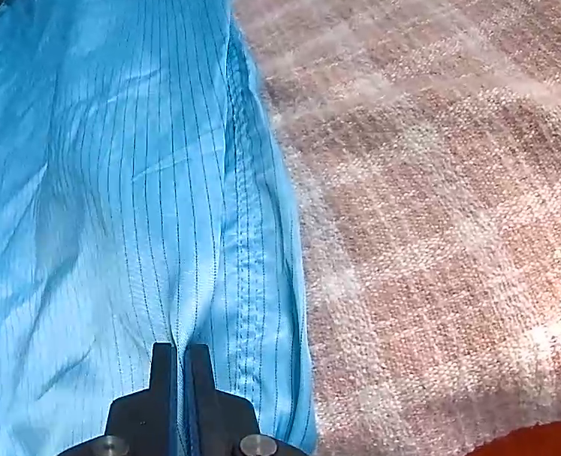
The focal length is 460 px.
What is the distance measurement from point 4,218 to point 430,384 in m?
0.273

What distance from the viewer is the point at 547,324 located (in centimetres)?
12.0

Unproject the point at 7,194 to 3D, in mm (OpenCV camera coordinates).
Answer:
(-189, -24, 282)

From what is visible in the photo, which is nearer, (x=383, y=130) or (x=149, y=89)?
(x=383, y=130)

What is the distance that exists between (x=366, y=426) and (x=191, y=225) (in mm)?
93

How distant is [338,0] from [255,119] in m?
0.083

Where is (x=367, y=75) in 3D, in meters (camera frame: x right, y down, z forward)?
(0.038, -0.062, 0.183)

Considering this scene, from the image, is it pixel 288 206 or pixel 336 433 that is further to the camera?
pixel 288 206

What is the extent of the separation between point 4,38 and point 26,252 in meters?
0.372

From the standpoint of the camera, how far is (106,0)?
0.298 m

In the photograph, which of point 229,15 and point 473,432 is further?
point 229,15

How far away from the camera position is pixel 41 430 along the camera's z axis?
164 millimetres

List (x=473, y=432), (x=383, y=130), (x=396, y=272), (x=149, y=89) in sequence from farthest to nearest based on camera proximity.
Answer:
(x=149, y=89)
(x=383, y=130)
(x=396, y=272)
(x=473, y=432)

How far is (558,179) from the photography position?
12.9 cm

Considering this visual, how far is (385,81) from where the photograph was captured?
0.580ft

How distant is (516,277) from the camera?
0.127 m

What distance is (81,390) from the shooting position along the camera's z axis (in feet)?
0.536

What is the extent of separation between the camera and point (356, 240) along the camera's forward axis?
156mm

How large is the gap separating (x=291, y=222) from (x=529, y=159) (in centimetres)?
8.6

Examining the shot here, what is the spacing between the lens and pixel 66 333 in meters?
0.179

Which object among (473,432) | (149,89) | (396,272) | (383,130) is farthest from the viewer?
(149,89)

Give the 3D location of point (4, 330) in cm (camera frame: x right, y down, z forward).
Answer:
(-14.6, 5.6, 21.1)

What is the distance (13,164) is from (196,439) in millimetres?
291
